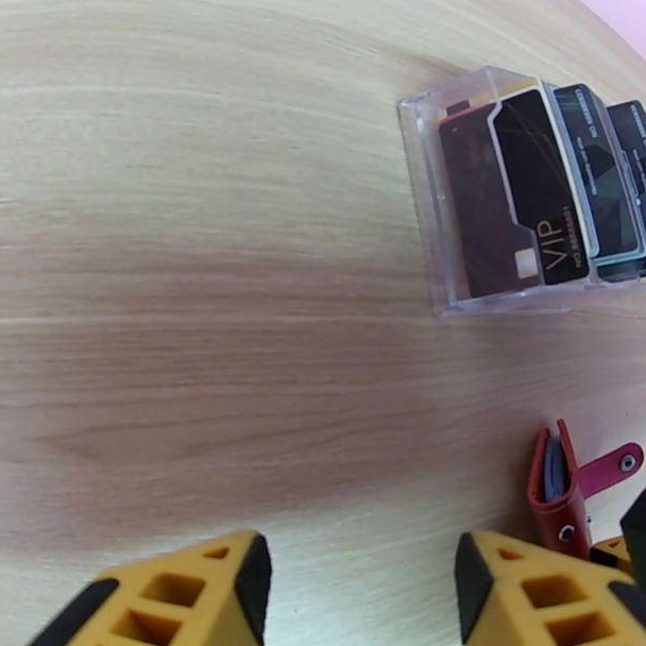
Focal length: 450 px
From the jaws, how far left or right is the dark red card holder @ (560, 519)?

9.3cm right

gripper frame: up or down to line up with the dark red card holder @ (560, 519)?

down

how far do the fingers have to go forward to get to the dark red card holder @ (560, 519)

~6.0cm

